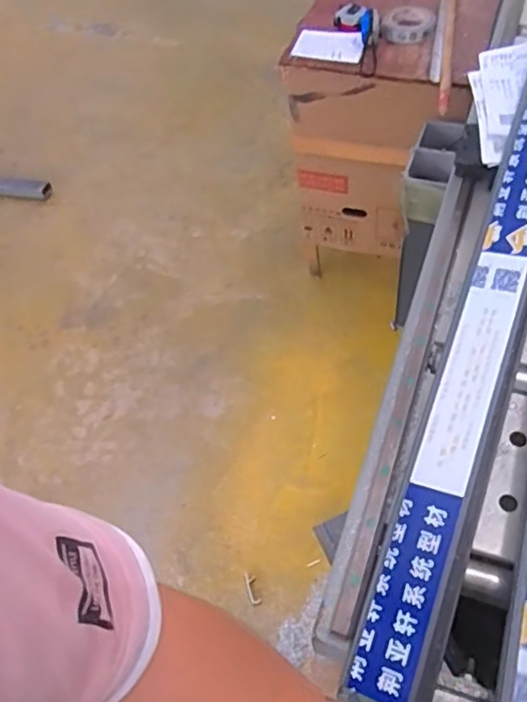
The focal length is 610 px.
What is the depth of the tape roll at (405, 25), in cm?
135.8
